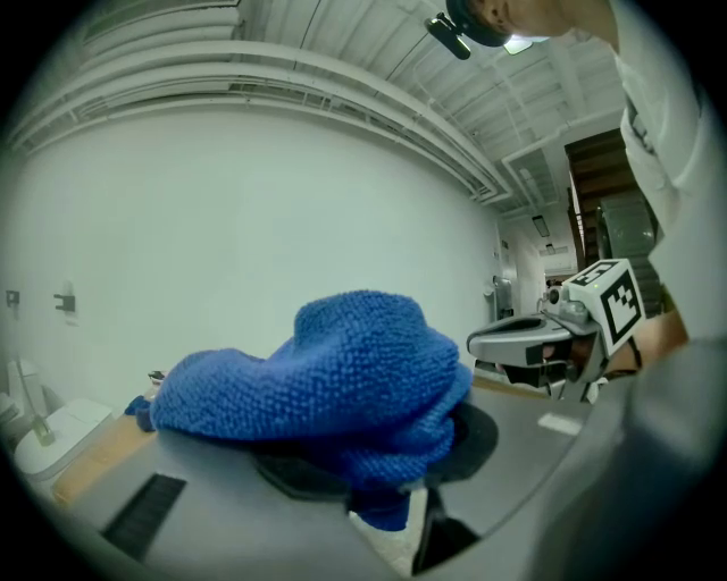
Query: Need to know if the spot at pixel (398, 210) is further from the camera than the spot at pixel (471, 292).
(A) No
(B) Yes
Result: A
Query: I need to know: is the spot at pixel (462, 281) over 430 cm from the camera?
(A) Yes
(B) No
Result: B
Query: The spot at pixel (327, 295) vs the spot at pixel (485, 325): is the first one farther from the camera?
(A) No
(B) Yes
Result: A
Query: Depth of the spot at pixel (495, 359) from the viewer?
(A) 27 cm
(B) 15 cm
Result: B
